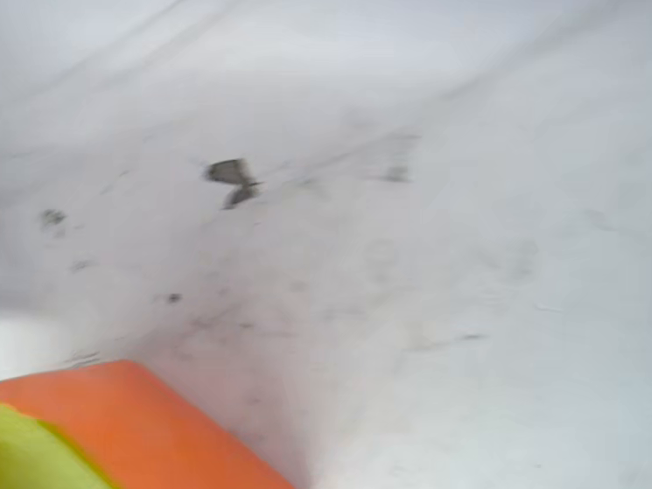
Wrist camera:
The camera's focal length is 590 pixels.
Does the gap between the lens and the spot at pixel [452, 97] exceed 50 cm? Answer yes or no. No
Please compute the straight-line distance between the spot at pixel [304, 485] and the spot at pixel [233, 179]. About 17 cm
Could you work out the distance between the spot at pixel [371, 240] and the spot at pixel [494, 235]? About 6 cm
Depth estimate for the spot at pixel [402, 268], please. About 34 cm
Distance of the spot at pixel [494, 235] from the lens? About 34 cm
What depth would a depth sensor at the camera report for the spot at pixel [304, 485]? About 33 cm
